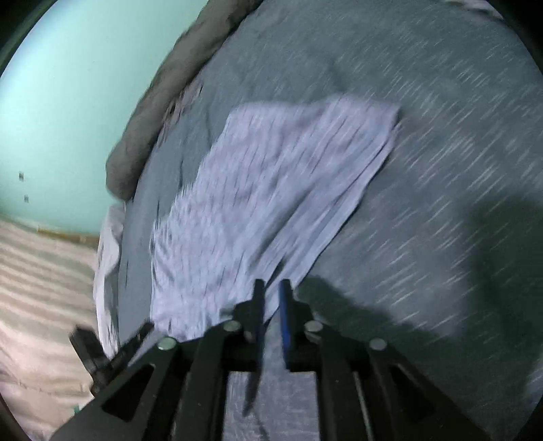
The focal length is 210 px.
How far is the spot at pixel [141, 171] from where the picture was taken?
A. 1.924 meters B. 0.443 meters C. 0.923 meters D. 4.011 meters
C

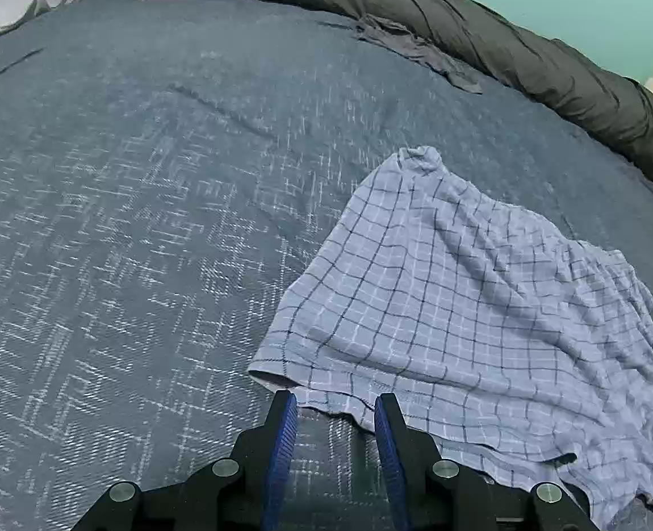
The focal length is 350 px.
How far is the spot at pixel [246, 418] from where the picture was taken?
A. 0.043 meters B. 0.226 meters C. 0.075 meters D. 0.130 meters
D

